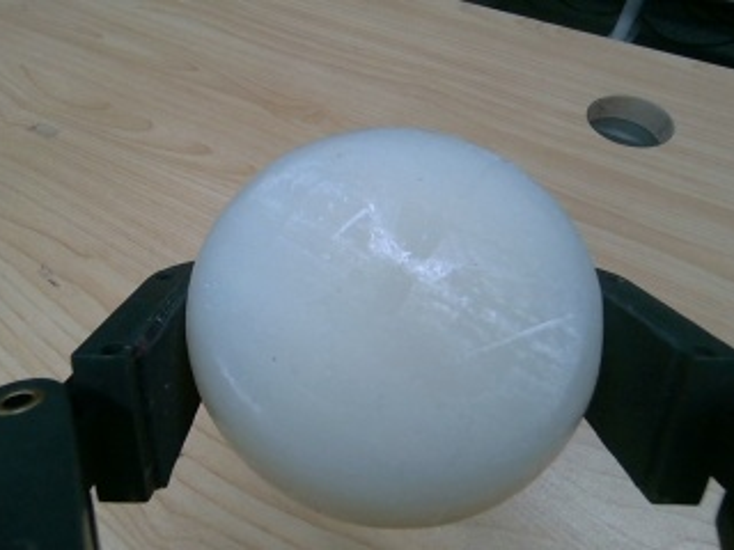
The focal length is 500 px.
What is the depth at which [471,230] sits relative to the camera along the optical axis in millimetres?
75

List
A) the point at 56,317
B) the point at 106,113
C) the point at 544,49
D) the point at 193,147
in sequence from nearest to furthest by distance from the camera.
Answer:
the point at 56,317
the point at 193,147
the point at 106,113
the point at 544,49

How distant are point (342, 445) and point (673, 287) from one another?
0.23 metres

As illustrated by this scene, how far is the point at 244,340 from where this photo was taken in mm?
71

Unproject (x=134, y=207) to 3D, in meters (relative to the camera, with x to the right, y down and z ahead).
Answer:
(-0.131, -0.038, 0.273)

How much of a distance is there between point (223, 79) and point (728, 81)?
336mm

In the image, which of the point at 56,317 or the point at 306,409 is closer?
the point at 306,409

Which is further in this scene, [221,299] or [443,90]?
[443,90]

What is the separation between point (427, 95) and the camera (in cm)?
33.1

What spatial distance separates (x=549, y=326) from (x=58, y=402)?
6.7 centimetres

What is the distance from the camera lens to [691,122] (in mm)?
313

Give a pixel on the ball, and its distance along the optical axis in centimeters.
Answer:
(395, 326), 7.0 centimeters

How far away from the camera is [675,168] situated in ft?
0.95

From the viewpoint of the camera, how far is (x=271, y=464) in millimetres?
70

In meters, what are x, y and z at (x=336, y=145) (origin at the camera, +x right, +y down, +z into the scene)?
(-0.005, -0.021, 0.082)

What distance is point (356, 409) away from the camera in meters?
0.07

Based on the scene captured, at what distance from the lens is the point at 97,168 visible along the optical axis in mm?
292

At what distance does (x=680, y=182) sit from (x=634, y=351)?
0.25 meters
